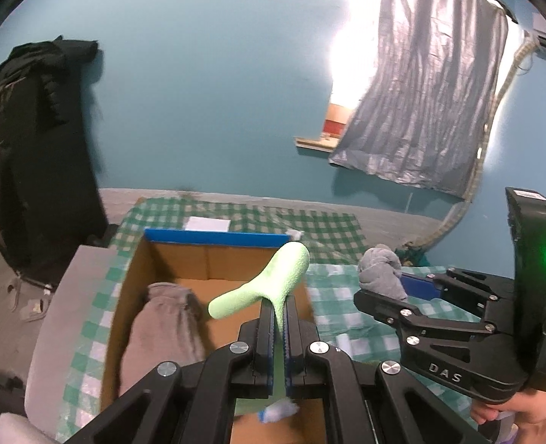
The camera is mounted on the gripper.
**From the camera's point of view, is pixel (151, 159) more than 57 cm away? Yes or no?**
Yes

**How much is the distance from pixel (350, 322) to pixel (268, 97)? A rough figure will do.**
Somewhere around 83 cm.

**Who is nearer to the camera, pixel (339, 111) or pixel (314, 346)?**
Pixel (314, 346), I think.

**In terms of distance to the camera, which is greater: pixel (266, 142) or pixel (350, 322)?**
Pixel (266, 142).

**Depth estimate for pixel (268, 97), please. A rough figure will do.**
Somewhere near 83 cm.

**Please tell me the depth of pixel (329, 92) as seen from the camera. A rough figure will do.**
82 cm from the camera.

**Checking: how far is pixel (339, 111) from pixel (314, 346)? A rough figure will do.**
Estimated: 105 cm.

